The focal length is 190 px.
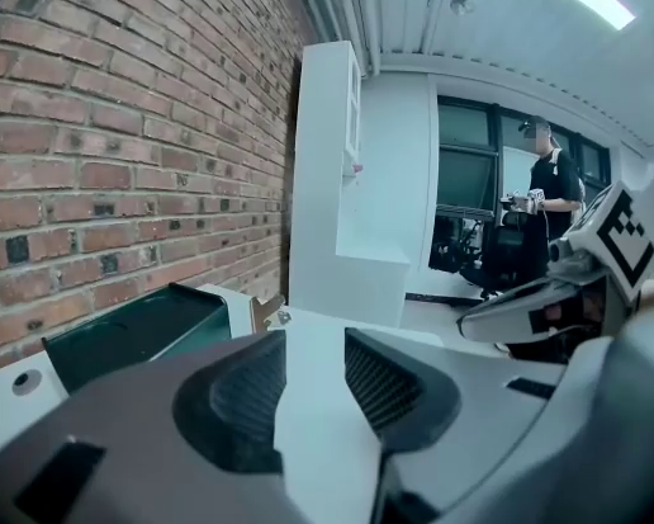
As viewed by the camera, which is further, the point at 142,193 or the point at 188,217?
the point at 188,217

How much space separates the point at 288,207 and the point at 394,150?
5.076 feet

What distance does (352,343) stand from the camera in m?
0.098

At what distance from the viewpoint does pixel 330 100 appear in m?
0.749

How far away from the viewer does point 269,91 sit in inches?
24.48

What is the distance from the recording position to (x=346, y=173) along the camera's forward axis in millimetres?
1346

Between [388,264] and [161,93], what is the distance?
1.007 m

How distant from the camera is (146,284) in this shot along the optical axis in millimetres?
344

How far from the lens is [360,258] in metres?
0.912

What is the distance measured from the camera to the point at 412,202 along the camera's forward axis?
194.6 centimetres

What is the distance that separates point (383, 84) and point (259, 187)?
2.159 m

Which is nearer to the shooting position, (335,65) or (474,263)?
(335,65)

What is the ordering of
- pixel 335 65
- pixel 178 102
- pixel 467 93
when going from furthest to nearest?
pixel 467 93, pixel 335 65, pixel 178 102

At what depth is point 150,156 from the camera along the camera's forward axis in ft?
0.941

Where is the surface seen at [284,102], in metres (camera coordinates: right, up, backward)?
(-0.208, 0.803, -0.758)

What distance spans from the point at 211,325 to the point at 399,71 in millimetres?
2829

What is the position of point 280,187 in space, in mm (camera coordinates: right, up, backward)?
(-236, 381, -911)
